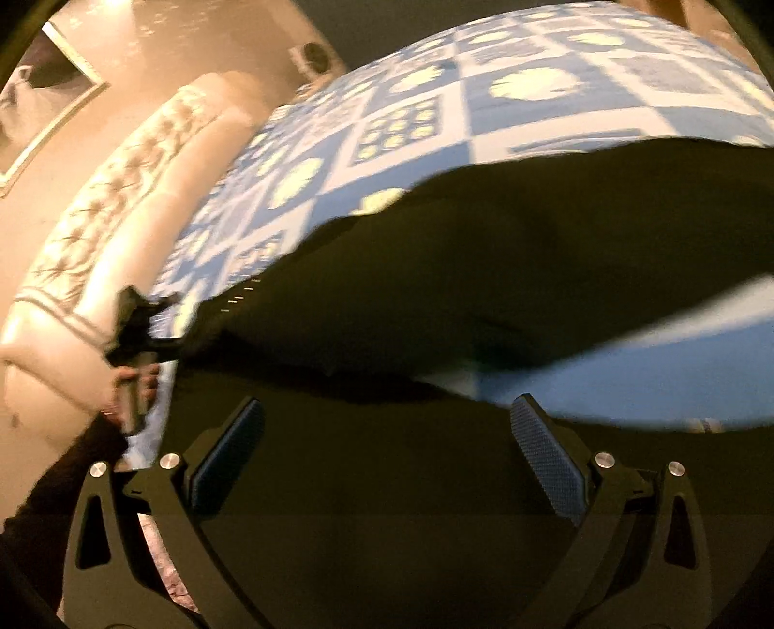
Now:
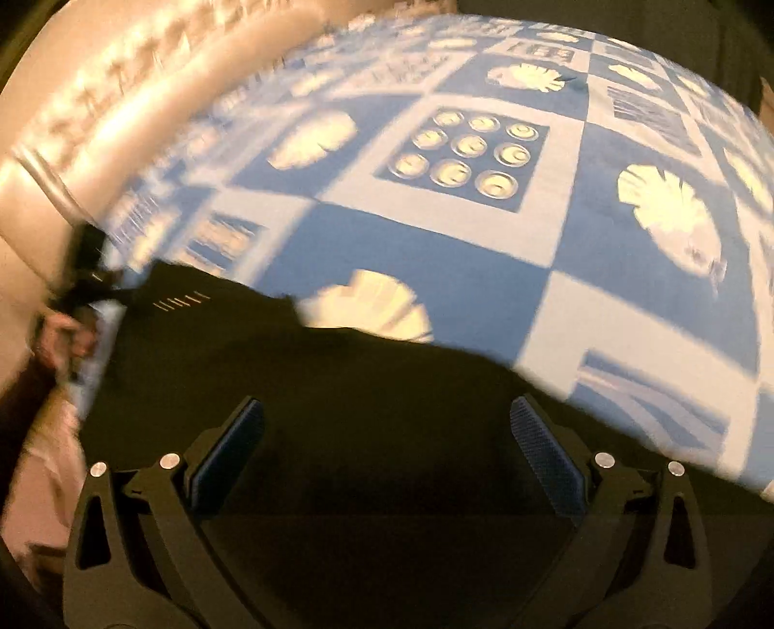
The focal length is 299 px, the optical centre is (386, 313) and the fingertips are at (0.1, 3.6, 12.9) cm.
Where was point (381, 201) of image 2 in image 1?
[359, 172]
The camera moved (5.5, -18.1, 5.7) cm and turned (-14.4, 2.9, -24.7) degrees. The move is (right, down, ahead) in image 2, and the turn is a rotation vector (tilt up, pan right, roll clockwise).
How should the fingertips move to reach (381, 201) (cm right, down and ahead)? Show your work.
In image 1: (359, 172)
Lens distortion: too large to triangulate
Estimated depth: about 26.7 cm
Right of the camera: about -0.5 cm
Down from the camera: about -10.5 cm
Offset = (right, down, depth) - fingertips = (-0.5, -10.5, 26.7) - (0.1, 3.6, 12.9) = (-0.6, -14.1, 13.8) cm
Between the fingers? no
